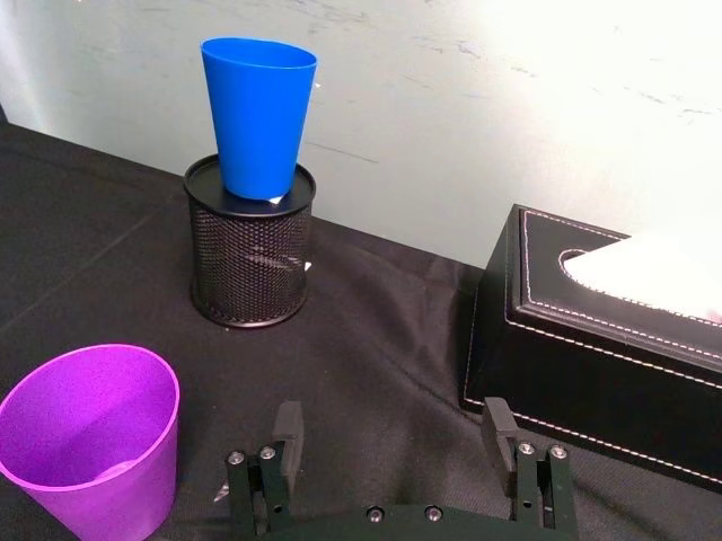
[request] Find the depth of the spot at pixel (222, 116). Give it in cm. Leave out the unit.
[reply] 24.4
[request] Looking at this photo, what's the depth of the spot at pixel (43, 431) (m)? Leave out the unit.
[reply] 0.183
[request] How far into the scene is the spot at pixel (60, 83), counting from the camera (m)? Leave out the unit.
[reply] 0.796
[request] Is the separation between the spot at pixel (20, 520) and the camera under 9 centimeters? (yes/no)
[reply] no
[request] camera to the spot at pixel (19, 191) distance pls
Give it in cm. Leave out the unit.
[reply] 40.1
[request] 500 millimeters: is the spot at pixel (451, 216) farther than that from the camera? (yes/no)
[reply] yes
